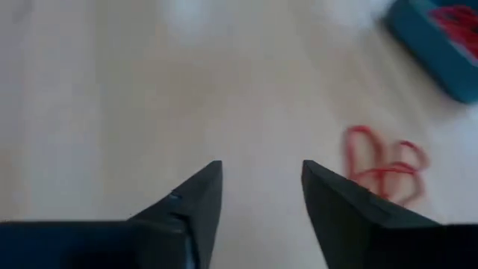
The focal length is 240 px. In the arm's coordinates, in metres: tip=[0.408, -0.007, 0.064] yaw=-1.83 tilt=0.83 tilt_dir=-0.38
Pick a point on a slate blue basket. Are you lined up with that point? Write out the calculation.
Slate blue basket: at (447, 60)
Going straight down, the gripper lands at: (237, 207)
Offset right in the image ≈ 0.203 m
Offset up in the image ≈ 0.139 m
Image right, in the arm's axes = (cos(yaw), sin(yaw)) = (cos(-1.83), sin(-1.83)) = (-0.256, -0.967)
Image up, in the arm's axes = (-sin(yaw), cos(yaw)) = (0.967, -0.256)
Move = offset right × image right + offset up × image up = 0.203 × (-0.256, -0.967) + 0.139 × (0.967, -0.256) = (0.082, -0.232) m
New position = tip + move = (0.408, -0.007) + (0.082, -0.232) = (0.490, -0.239) m
Distance to move = √(0.082² + (-0.232)²) = 0.246 m
Lined up (within 0.02 m)? 0.246 ≥ 0.02, so no
